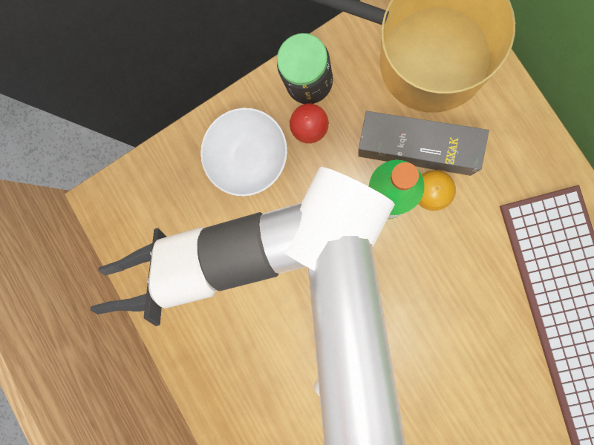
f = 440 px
camera-to-bottle at (x=399, y=185) distance ... 494 millimetres
depth reading for the jar at (x=305, y=68) ... 706 millimetres
the bowl at (x=243, y=152) depth ... 828 millimetres
the pot at (x=438, y=47) depth from viewpoint ... 784 millimetres
